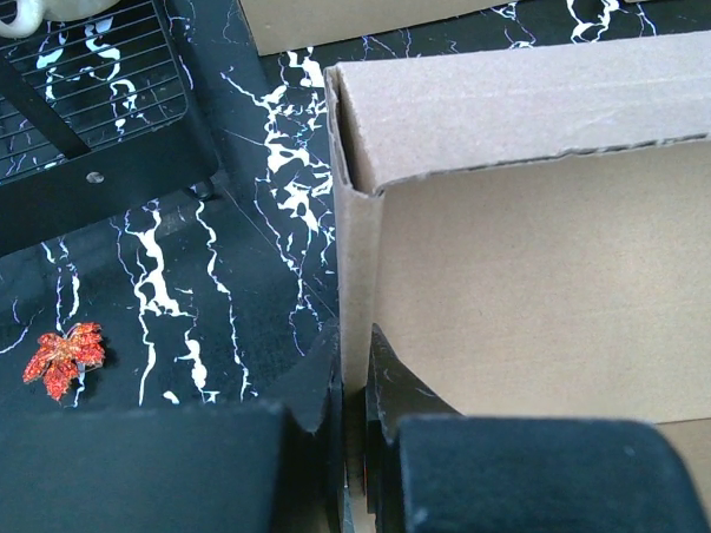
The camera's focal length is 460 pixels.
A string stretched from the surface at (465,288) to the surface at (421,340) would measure 2.6 cm.
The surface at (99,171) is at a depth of 24.3 cm.
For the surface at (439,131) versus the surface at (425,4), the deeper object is the surface at (425,4).
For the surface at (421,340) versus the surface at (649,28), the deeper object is the surface at (649,28).
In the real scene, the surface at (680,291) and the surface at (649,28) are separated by 23.7 cm, point to point.
